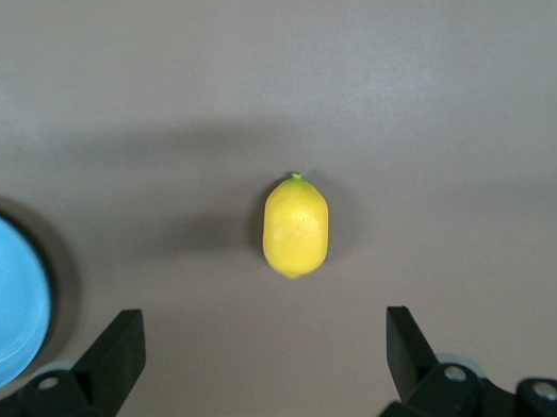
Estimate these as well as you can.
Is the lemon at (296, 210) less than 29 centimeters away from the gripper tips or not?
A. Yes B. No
A

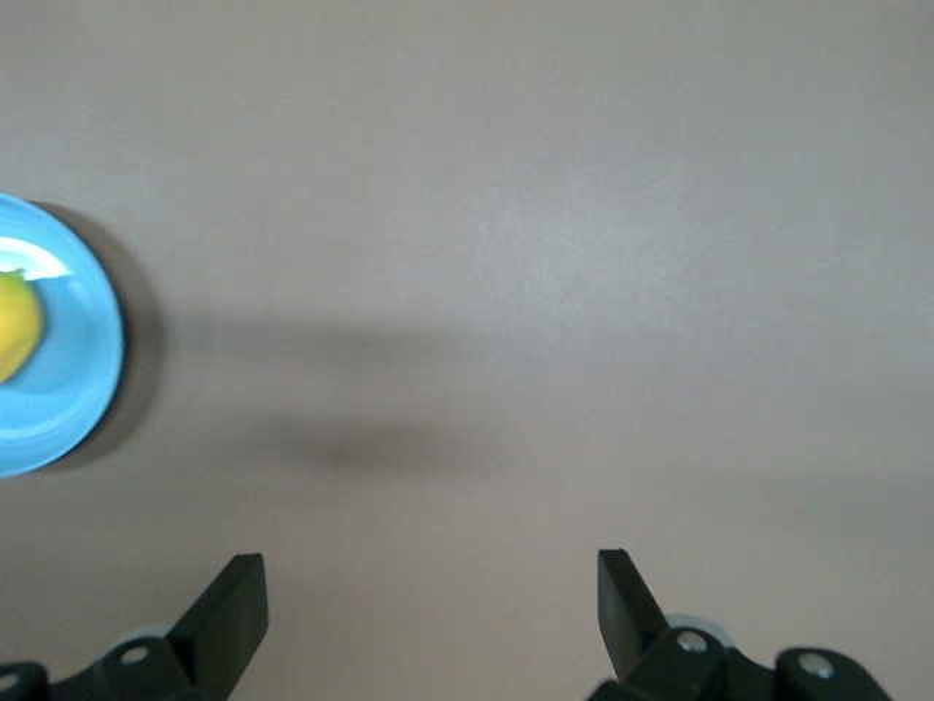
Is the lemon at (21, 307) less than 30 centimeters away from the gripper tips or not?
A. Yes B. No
B

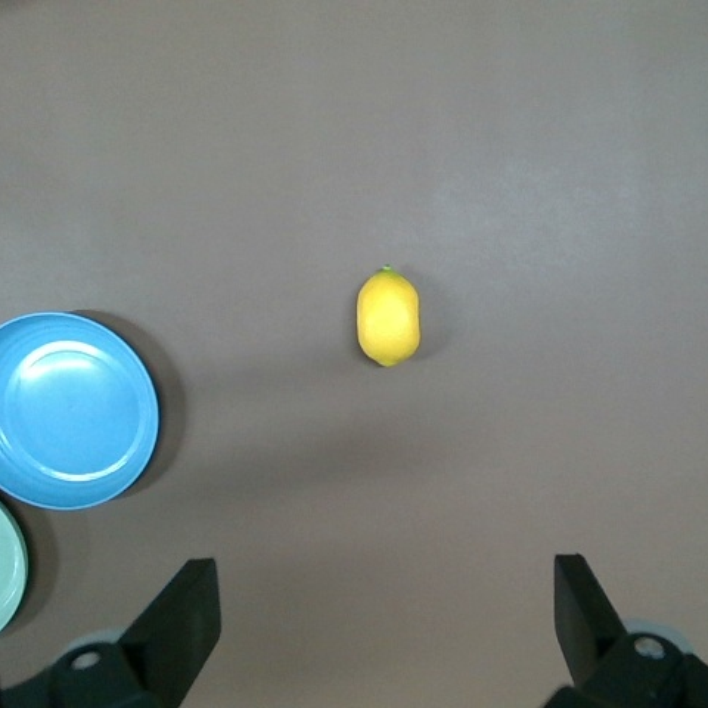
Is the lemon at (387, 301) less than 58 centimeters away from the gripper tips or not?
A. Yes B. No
A

